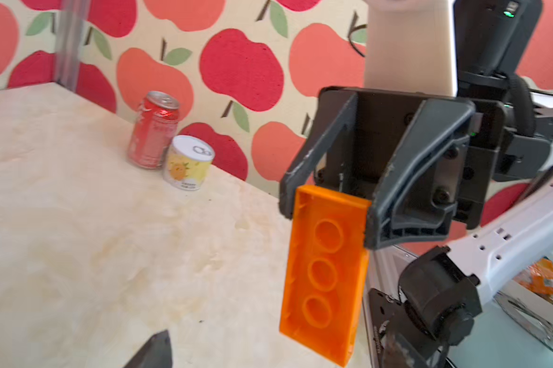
What's the approach-axis offset to the held orange plate at pixel (324, 277) from the fingertips in cm? Approx. 2.5cm
gripper axis vs the held orange plate at pixel (324, 277): inside 4cm? Yes
